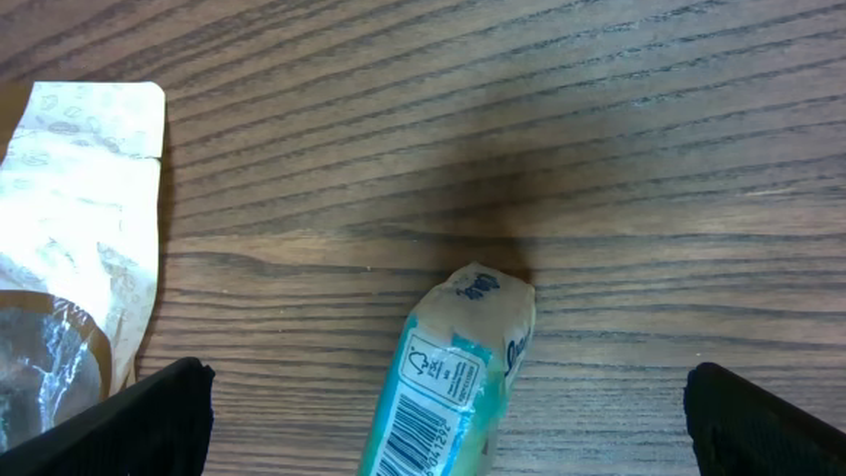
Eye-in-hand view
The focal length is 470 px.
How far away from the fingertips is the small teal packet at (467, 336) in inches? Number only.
0.4
